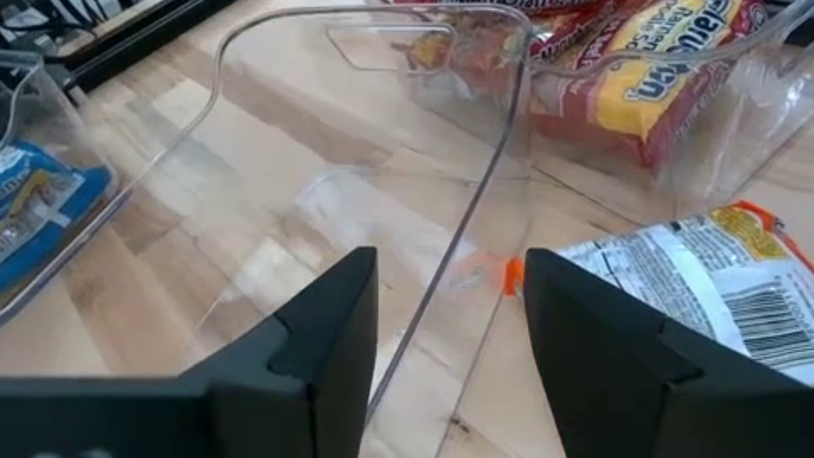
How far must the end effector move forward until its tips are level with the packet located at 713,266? 8.5 centimetres
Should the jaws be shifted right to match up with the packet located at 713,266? yes
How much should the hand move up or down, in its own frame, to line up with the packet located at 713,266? 4.9 centimetres down
